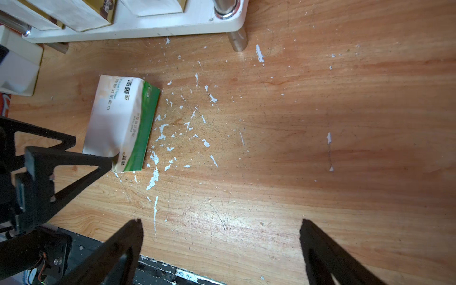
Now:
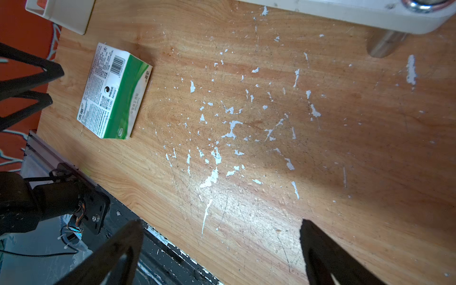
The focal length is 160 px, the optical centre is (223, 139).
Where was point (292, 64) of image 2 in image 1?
[192, 71]
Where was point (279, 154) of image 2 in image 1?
[198, 138]
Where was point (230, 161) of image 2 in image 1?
[165, 157]
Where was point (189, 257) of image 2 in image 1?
[149, 259]
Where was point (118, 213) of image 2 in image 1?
[81, 247]
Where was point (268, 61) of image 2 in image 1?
[176, 74]
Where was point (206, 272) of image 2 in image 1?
[165, 265]
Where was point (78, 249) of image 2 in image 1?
out of view
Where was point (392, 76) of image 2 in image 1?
[251, 60]
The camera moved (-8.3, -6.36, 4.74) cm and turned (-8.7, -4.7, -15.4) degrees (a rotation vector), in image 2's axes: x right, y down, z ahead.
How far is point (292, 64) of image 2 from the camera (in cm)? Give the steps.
Same point in image 1: (192, 71)
Lens distortion: small, but non-square pixels can throw off triangulation
Depth ≈ 20.2 cm
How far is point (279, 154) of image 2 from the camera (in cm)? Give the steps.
Same point in image 1: (198, 138)
Lens distortion: small
Corrected for the turn = (198, 138) rotated by (8.7, 4.7, 15.4) degrees = (215, 109)
Disparity in x = 215 − 279 = -64 px
Pixels from centre = 215 − 223 = -8 px
Depth = (focal length × move right − pixels from centre × move ahead) ÷ disparity = (160 × (-8.3) − (-8) × 4.74) ÷ (-64) = (-1328 − (-37.92)) ÷ (-64) = -1290.08 ÷ (-64) = 20.2 cm
